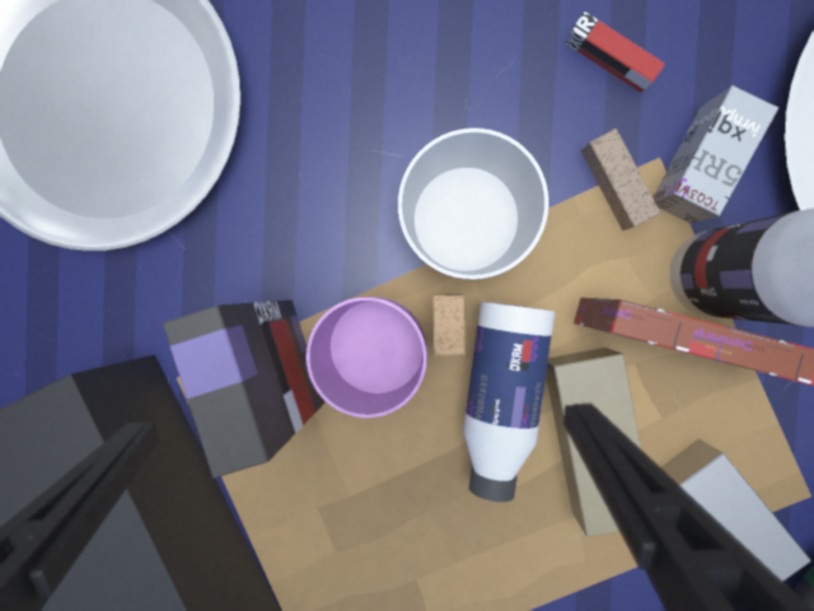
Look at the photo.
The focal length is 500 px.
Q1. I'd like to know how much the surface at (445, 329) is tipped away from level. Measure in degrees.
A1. 0°

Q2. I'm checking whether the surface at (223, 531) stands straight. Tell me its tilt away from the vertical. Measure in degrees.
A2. 0°

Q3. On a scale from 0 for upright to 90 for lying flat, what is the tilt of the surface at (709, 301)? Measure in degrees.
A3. 0°

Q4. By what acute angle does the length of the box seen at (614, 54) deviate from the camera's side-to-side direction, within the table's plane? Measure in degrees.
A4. 34°

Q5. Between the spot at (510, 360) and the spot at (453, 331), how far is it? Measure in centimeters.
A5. 4.2cm

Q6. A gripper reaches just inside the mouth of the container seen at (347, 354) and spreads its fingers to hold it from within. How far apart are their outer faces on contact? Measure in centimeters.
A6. 6.7cm

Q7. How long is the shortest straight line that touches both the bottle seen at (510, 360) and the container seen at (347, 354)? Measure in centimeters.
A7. 3.0cm

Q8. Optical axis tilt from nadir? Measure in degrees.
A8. 4°

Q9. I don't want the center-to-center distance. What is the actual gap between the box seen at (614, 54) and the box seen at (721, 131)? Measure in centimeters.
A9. 3.8cm

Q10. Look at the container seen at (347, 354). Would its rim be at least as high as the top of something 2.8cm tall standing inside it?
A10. yes

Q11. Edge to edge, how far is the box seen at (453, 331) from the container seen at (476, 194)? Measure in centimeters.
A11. 1.0cm

